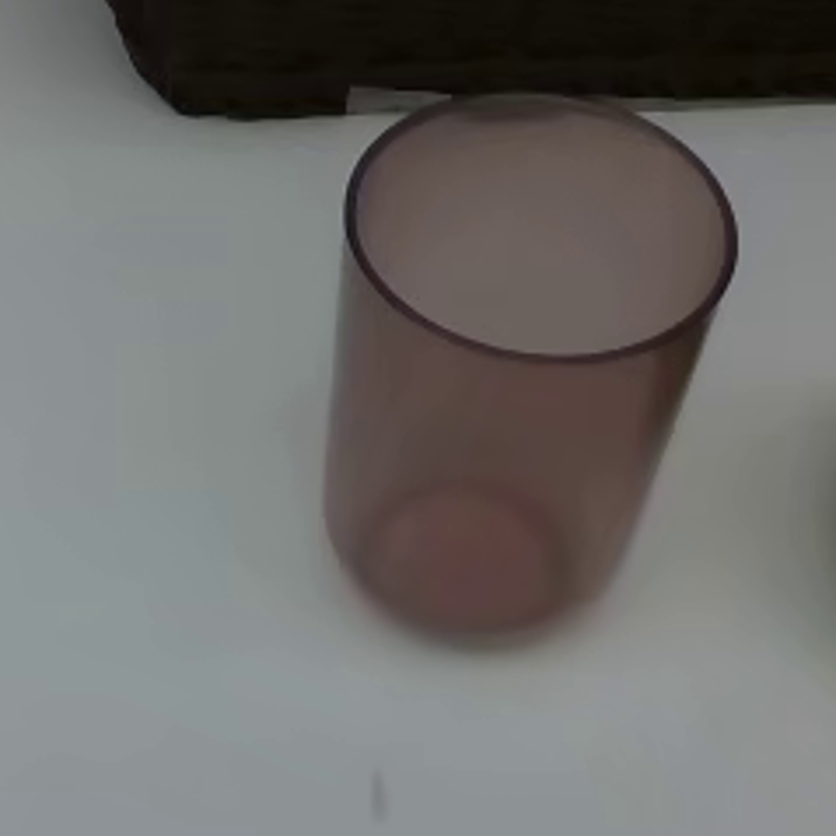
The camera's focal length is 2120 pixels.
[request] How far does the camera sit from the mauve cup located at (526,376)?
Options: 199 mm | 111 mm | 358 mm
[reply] 358 mm
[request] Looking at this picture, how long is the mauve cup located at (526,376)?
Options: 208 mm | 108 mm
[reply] 108 mm
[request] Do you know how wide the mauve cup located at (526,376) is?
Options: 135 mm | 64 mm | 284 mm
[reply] 64 mm
